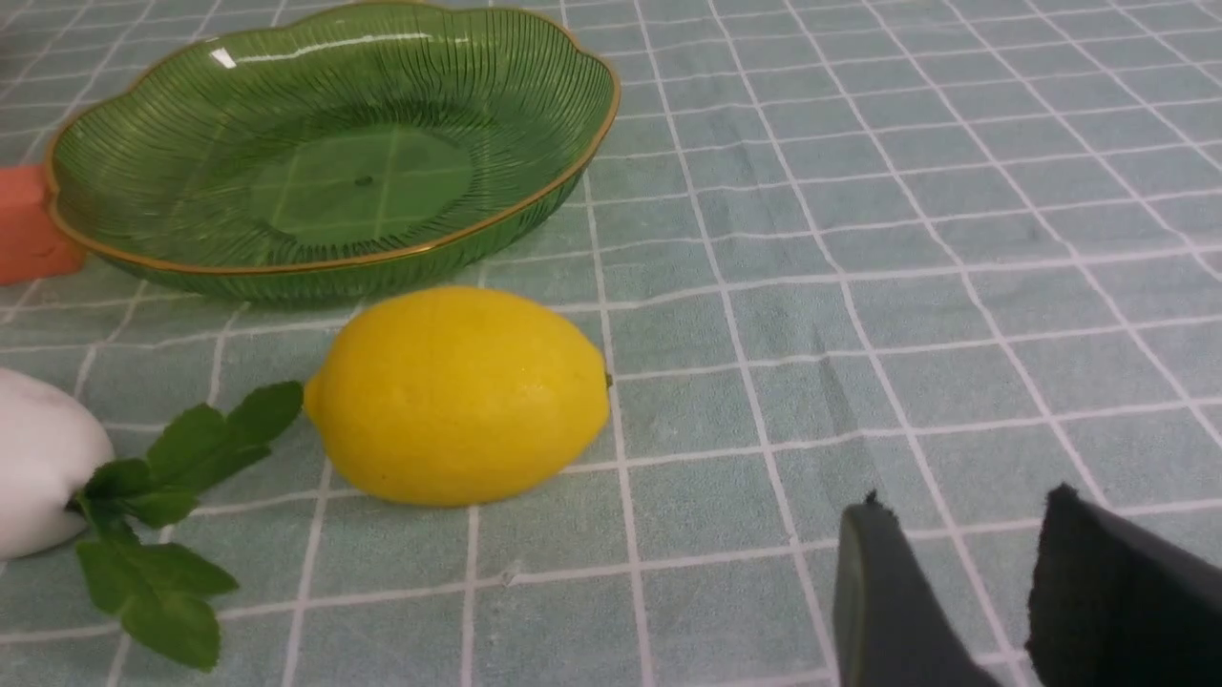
### Before I pick it up, is the yellow lemon at 458,395 wider than 4.2 centimetres?
Yep

### Where along the depth axis is the yellow lemon at 458,395, counting from the camera, in centimetres? Tell me briefly.
Roughly 23.4 centimetres.

### Estimate depth: the orange cube at 26,238. Use centimetres. Tell me briefly.
Around 36.2 centimetres.

